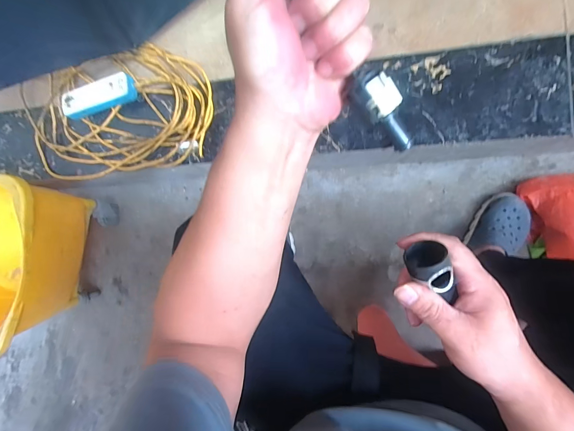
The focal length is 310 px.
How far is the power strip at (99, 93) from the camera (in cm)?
79.9
